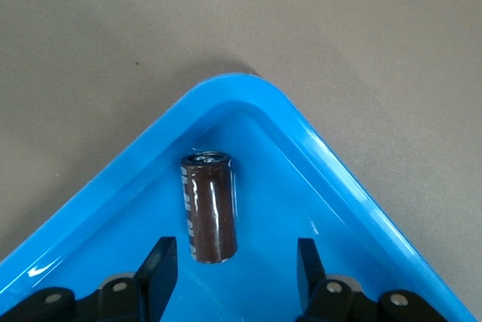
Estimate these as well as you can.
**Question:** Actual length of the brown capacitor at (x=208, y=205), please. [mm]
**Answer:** 67 mm

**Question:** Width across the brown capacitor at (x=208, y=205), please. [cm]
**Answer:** 2.8 cm

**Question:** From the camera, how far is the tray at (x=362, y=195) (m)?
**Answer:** 0.194 m

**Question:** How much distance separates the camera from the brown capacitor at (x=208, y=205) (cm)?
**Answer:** 19.8 cm

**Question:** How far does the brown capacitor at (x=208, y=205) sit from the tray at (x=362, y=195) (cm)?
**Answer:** 8.7 cm

